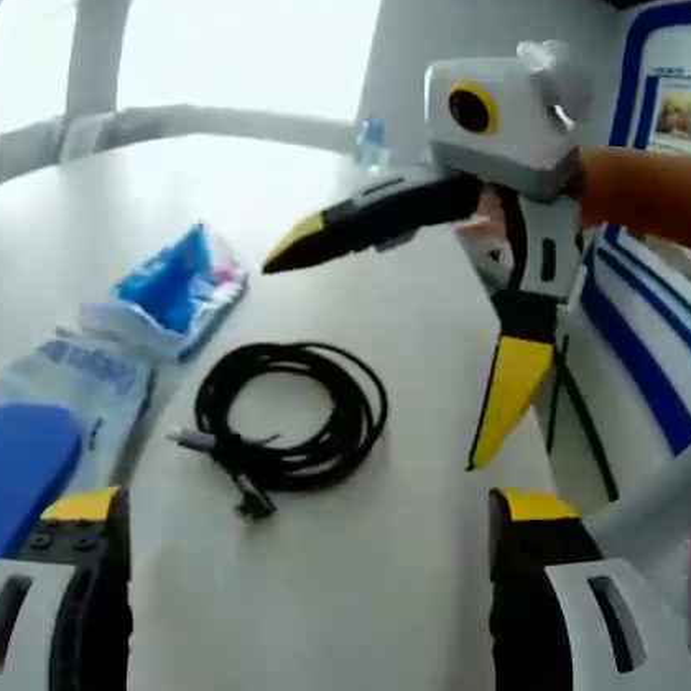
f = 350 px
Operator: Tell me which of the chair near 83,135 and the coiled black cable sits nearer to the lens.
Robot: The coiled black cable.
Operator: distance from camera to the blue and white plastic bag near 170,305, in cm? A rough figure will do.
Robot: 26 cm.
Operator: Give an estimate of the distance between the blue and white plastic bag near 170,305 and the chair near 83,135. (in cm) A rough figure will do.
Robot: 118 cm.
